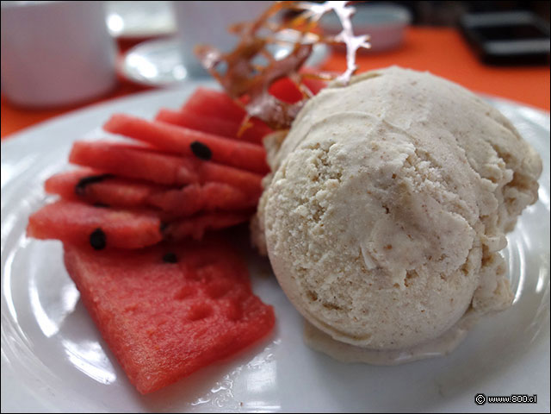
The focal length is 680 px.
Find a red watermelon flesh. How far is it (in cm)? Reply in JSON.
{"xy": [123, 225], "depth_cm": 19.6}
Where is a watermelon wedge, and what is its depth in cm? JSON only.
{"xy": [170, 307], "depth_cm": 18.2}
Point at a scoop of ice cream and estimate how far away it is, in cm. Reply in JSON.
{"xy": [395, 207], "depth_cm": 15.8}
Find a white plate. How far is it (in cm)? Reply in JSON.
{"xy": [173, 67], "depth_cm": 37.2}
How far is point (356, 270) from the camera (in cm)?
16.2
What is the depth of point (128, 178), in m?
0.214
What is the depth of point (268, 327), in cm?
18.2
